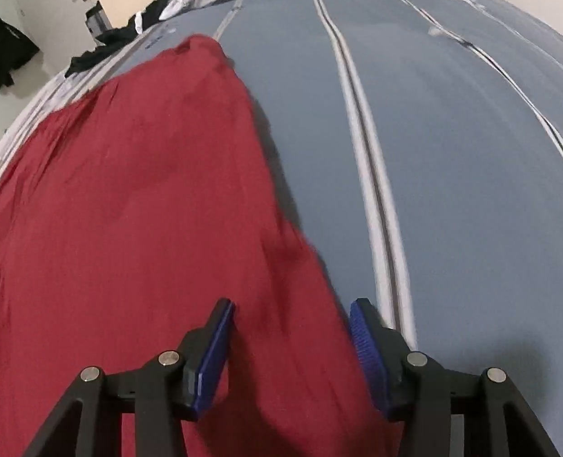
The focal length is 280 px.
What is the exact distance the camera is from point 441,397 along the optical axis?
0.05 metres

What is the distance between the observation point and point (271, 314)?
114 millimetres

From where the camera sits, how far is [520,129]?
150mm

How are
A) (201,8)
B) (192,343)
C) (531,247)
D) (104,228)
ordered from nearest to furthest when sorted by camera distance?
(192,343)
(531,247)
(104,228)
(201,8)

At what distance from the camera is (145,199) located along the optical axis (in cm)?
17.2

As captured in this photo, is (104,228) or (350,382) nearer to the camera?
(350,382)

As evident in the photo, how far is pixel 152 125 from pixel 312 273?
186mm

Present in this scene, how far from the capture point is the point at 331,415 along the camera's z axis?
0.09m

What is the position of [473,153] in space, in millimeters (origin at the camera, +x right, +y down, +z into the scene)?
(125, -50, 147)

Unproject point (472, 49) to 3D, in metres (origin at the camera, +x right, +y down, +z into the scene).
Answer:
(0.226, -0.218, 0.225)

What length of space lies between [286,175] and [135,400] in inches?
5.56

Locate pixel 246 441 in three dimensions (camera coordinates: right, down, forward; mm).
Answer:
(-15, 87, 89)

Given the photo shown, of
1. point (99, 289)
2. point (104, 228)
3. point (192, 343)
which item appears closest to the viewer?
point (192, 343)

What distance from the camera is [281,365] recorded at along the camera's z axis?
104 mm

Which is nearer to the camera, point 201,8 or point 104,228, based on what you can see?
point 104,228

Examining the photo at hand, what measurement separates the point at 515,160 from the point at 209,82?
9.89 inches

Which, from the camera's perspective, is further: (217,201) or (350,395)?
(217,201)

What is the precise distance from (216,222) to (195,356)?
0.08 m

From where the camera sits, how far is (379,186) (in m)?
0.15

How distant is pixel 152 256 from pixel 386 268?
12.6cm

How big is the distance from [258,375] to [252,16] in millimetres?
535

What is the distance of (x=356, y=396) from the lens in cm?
9.2

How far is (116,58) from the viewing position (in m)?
0.50
